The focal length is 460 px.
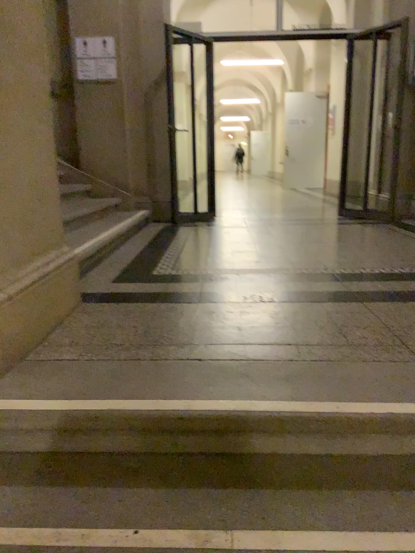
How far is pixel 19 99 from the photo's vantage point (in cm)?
172

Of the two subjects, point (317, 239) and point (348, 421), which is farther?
point (317, 239)

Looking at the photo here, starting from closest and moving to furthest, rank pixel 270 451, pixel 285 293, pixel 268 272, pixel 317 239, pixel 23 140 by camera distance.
pixel 270 451 < pixel 23 140 < pixel 285 293 < pixel 268 272 < pixel 317 239

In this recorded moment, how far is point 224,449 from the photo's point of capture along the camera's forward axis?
4.44 feet

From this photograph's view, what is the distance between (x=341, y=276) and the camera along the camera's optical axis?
2729mm

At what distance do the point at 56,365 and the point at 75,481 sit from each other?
47 cm

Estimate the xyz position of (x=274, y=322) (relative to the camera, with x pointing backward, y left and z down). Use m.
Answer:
(-1.98, -0.29, 0.22)

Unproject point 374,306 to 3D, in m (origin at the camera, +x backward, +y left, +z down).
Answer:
(-2.15, -0.79, 0.17)

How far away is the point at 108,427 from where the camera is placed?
1331 mm

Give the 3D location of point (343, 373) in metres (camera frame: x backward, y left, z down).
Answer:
(-1.49, -0.45, 0.34)

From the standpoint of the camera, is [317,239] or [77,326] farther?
[317,239]

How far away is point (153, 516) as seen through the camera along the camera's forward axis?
43.6 inches

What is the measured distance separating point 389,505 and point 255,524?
342 millimetres

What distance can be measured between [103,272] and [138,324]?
1.10 metres

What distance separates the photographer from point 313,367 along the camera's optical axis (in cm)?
154

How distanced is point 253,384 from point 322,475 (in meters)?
0.32

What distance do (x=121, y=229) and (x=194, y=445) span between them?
114 inches

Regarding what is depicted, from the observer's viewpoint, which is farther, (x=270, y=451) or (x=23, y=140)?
(x=23, y=140)

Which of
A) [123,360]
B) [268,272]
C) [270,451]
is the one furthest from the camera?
[268,272]

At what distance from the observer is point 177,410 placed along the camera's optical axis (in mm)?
1289

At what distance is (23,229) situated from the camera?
5.75ft

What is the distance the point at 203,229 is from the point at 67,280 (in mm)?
2569

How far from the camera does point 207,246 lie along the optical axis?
3.77 m
